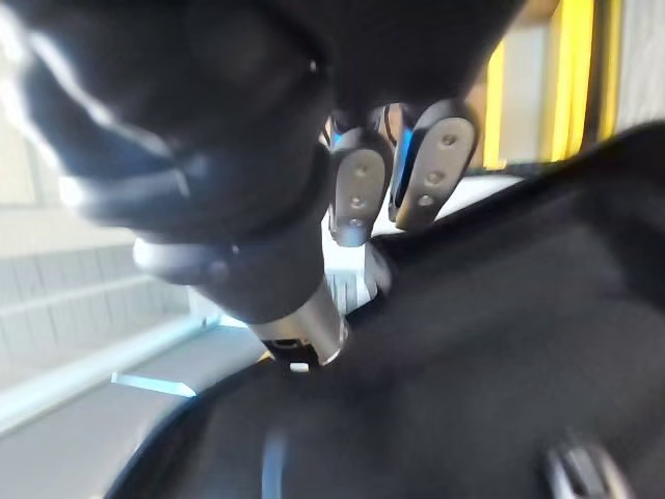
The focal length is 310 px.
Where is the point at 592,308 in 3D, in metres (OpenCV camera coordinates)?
(0.137, 0.023, 0.161)

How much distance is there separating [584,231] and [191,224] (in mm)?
228

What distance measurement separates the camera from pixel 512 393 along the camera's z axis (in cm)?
12.8

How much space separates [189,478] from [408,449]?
0.09 metres

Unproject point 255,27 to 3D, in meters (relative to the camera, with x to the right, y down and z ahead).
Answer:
(-0.007, -0.025, 0.034)

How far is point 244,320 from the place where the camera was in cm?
10.0

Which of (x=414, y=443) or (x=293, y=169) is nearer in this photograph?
(x=293, y=169)

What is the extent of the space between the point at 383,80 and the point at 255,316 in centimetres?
7.1

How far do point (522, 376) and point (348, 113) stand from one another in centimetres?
12.4

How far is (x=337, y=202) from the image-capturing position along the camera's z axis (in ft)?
0.34

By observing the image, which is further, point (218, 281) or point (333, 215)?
point (333, 215)

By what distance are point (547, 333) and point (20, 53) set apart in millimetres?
195

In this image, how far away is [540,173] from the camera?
0.21m

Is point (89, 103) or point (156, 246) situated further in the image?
point (156, 246)

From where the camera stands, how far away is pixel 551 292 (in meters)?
0.18

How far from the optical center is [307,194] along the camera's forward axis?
0.217 ft

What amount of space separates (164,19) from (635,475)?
182 mm

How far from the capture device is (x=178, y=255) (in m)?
0.07

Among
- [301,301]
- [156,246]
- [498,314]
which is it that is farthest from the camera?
[498,314]

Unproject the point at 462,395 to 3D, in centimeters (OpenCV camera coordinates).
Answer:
(5.8, 5.5, 13.1)

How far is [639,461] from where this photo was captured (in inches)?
4.25

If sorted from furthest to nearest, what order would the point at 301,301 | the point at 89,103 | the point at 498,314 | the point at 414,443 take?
1. the point at 498,314
2. the point at 414,443
3. the point at 301,301
4. the point at 89,103

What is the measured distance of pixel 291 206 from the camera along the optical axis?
0.07 meters
